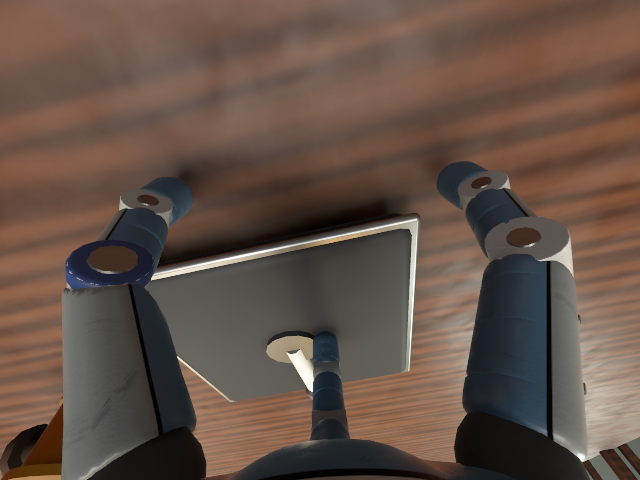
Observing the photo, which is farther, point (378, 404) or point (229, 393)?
point (378, 404)

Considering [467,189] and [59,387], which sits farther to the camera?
[59,387]

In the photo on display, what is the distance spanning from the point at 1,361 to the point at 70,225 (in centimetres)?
19.0

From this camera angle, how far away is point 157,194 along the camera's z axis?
0.10 meters

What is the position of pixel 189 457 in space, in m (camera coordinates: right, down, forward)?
(-0.023, 0.039, 0.043)

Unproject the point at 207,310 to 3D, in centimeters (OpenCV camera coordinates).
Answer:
(-7.0, 4.4, 15.1)

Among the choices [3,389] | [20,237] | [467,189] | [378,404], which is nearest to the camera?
[467,189]

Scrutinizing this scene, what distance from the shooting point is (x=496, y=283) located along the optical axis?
0.197 ft

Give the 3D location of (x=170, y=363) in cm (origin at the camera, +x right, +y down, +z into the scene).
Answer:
(-3.3, 2.7, 5.3)

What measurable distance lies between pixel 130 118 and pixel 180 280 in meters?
0.08

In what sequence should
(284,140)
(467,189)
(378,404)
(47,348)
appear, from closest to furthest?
(467,189), (284,140), (47,348), (378,404)

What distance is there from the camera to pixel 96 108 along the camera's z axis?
0.10 m

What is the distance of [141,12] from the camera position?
85 millimetres

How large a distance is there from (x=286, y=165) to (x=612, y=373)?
21.18 inches

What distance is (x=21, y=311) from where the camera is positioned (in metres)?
0.17

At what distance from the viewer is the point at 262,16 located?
0.288ft

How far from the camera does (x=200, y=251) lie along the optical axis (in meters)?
0.15

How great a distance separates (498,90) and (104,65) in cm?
16.4

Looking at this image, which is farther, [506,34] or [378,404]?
[378,404]

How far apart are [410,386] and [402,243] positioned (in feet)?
0.90

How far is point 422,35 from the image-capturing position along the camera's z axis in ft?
0.31

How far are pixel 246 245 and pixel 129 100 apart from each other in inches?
3.19

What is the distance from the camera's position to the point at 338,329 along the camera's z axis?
0.18 m
